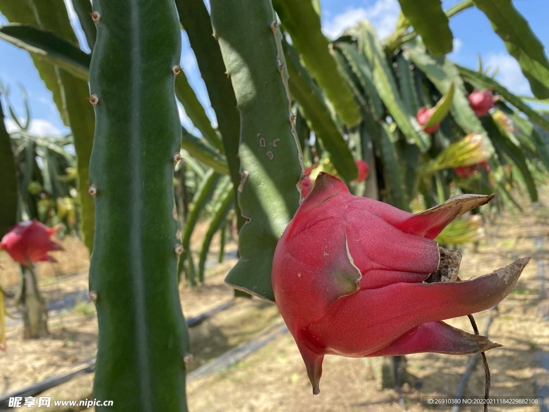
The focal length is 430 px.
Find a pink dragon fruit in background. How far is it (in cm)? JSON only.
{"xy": [377, 278], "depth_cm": 24.3}
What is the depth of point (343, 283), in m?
0.233
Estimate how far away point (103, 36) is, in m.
0.324
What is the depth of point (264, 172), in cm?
35.8
